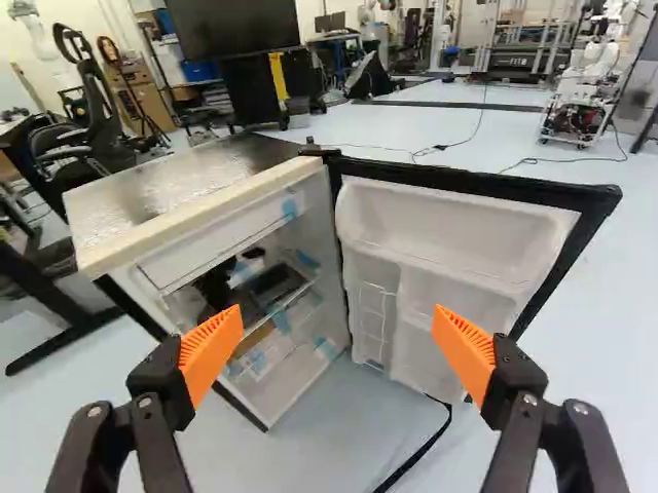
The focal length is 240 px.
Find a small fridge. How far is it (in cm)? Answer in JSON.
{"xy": [371, 251], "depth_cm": 54.0}
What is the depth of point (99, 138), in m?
1.14
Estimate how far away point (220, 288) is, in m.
0.78
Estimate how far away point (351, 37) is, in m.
5.39
